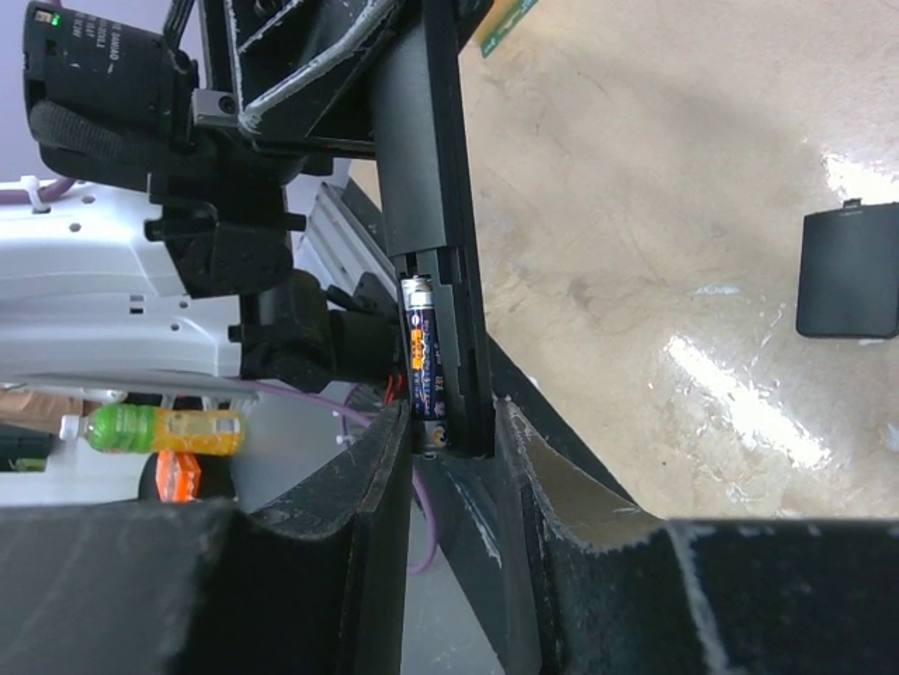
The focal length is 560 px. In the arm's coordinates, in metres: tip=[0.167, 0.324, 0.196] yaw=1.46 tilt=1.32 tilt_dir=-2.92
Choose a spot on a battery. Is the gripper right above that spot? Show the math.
Battery: at (426, 364)
Spot straight below the gripper: (764, 450)
Gap right in the image ≈ 0.008 m (measured in the arm's xy plane; from this camera angle, the point appears left of the landing spot)
Gap up in the image ≈ 0.009 m
Image right, in the arm's axes = (cos(yaw), sin(yaw)) = (cos(1.46), sin(1.46)) = (0.111, 0.994)
Image up, in the arm's axes = (-sin(yaw), cos(yaw)) = (-0.994, 0.111)
Move = gap right × image right + gap up × image up = 0.008 × (0.111, 0.994) + 0.009 × (-0.994, 0.111) = (-0.008, 0.009) m
Target = tip + move = (0.167, 0.324) + (-0.008, 0.009) = (0.159, 0.333) m
Distance to move = √((-0.008)² + 0.009²) = 0.012 m
Lined up (within 0.02 m)? 0.012 < 0.02, so yes
